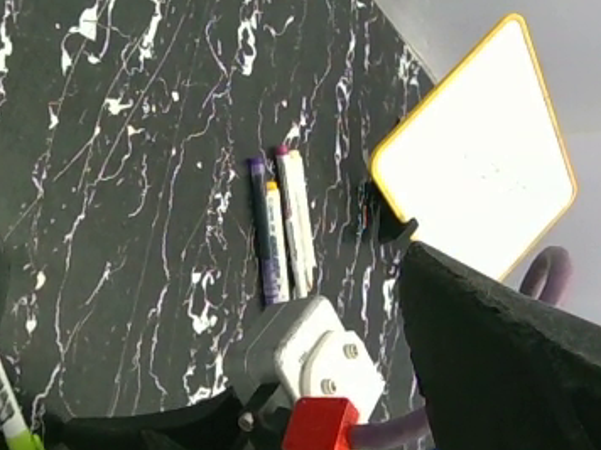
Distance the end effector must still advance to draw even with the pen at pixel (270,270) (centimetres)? 18
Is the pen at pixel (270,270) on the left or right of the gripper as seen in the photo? right
